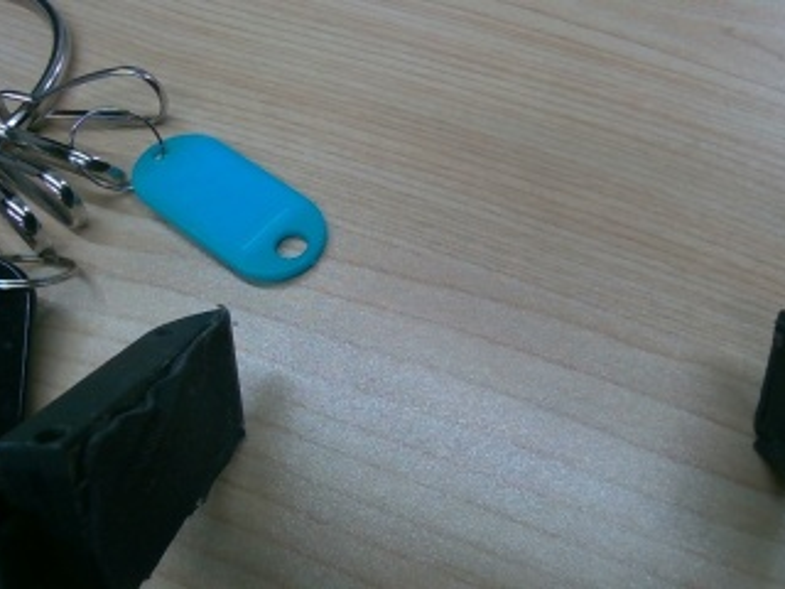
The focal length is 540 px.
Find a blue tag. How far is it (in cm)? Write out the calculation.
Location: (219, 197)
Edge pixels: (202, 245), (259, 165)
Apparent span = sqrt((259 - 202)^2 + (245 - 165)^2) = 98 px
Real span: about 2.2 cm
Distance = focal length * real span / apparent span = 540 * 2.2 / 98 = 12.1 cm
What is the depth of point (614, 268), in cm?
11.1
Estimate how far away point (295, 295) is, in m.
0.11
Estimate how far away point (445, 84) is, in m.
0.13
